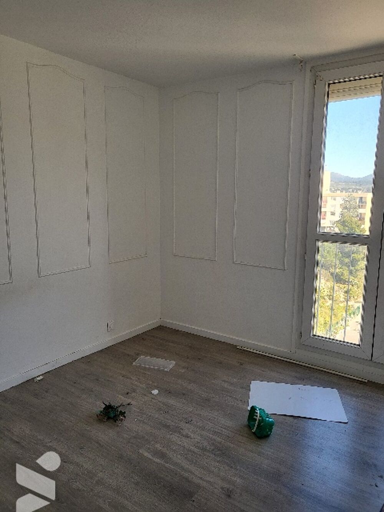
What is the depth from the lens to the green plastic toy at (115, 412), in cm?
247.6
